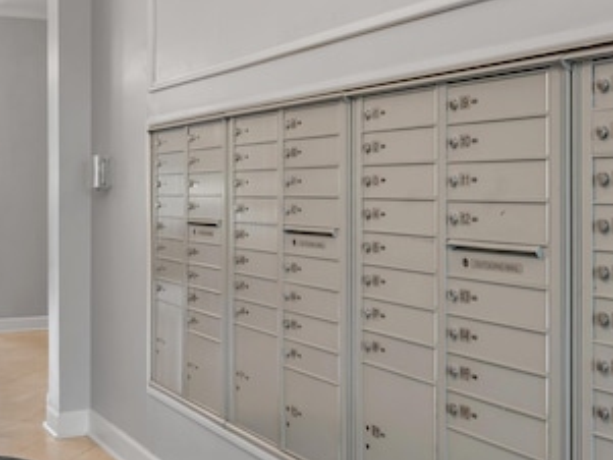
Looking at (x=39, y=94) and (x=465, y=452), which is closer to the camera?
(x=465, y=452)

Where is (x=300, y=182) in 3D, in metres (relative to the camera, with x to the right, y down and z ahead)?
(-0.02, -0.13, 2.25)

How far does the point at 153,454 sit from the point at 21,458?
0.68 metres

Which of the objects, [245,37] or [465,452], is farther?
[245,37]

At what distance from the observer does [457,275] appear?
5.77ft

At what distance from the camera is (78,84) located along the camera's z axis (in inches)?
145

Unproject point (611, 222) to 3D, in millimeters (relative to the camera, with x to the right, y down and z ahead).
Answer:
(500, -13, 1454)

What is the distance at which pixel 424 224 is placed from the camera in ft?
6.04

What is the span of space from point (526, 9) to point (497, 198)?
35 centimetres

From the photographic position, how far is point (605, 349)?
1474 mm

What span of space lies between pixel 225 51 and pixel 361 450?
1291mm

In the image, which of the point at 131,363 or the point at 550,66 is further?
the point at 131,363

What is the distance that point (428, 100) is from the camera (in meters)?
1.81

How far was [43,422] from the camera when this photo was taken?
3997 mm

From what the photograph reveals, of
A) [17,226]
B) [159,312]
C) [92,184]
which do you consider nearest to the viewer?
[159,312]

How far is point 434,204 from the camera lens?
1806 mm

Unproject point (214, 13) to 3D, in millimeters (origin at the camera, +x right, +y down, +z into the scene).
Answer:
(-298, -703, 2659)

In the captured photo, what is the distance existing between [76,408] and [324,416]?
1.98 m

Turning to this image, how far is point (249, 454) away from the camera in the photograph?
99.4 inches

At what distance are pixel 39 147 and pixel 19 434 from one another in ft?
11.2

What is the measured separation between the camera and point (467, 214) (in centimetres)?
173

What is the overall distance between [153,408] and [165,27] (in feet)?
4.73

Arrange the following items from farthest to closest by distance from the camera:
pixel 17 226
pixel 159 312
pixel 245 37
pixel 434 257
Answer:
pixel 17 226 > pixel 159 312 > pixel 245 37 > pixel 434 257
